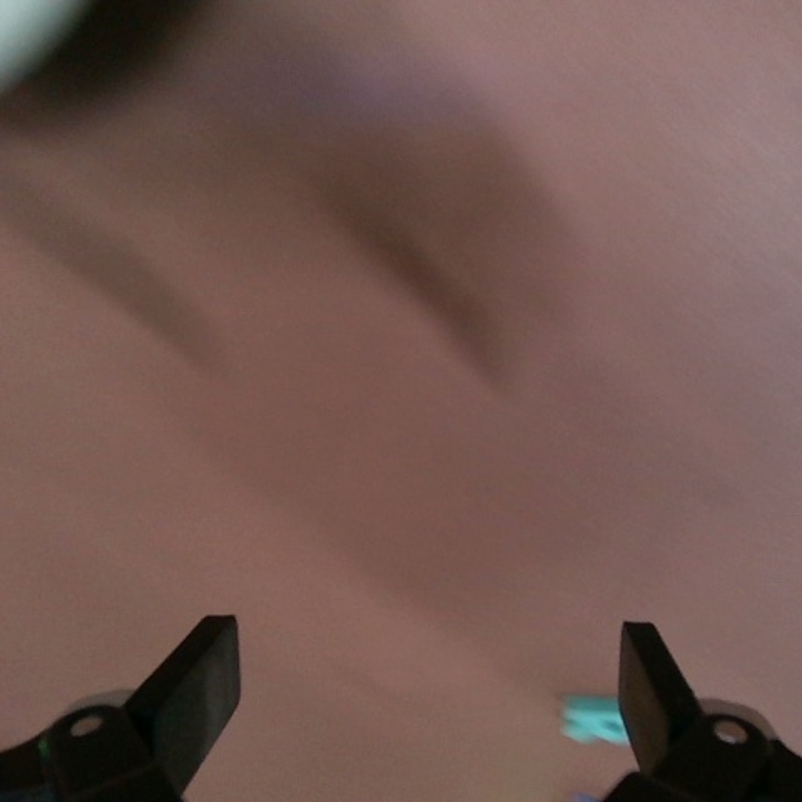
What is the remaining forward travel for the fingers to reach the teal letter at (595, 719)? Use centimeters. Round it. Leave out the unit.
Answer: 14
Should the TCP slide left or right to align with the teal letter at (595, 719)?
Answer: right
